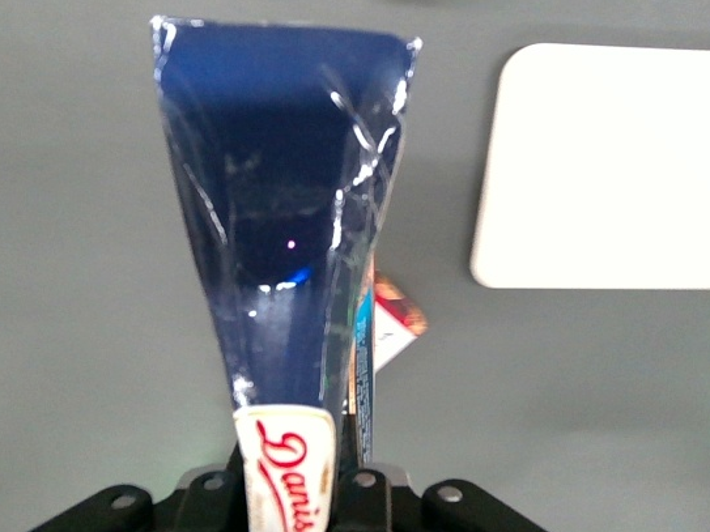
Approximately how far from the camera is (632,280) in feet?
1.850

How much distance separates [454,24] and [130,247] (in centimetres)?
37.7

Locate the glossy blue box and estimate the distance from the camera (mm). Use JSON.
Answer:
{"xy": [285, 200], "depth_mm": 89}

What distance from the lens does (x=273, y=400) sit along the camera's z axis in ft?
0.300

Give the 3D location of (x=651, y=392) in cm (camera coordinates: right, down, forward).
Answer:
(36.1, 15.5, 62.8)

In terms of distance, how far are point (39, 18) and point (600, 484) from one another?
0.821 metres

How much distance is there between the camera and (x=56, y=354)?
0.554m

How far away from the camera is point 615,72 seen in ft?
1.546

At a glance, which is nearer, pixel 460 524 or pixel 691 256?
pixel 460 524

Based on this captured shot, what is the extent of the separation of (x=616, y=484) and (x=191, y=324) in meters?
0.590

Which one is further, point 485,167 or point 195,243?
point 485,167

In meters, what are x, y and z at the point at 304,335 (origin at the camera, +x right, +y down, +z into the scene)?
(-0.009, 0.012, 0.091)

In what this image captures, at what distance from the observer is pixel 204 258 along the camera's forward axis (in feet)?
0.291

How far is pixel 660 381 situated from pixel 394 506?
629mm

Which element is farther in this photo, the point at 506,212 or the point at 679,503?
the point at 679,503

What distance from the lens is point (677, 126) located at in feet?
1.630

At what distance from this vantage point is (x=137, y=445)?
2.003ft

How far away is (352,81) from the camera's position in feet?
0.294
